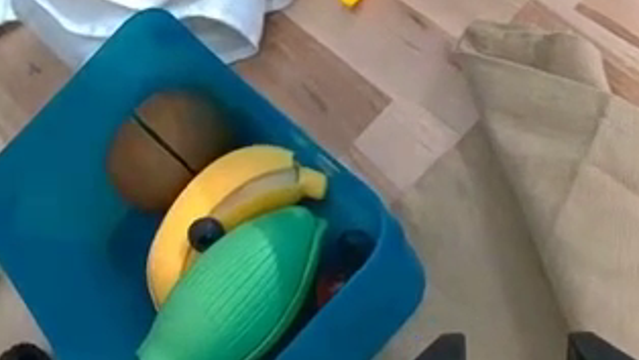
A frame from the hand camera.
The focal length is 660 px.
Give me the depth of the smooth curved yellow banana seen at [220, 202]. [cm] 30.0
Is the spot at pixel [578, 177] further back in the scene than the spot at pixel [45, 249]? No
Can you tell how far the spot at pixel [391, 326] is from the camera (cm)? 26.8
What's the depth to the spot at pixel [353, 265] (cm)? 28.7
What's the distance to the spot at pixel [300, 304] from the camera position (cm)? 27.7
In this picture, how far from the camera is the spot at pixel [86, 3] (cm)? 40.1
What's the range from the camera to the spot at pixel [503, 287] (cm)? 26.4
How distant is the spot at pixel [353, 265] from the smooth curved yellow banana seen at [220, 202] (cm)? 6.3
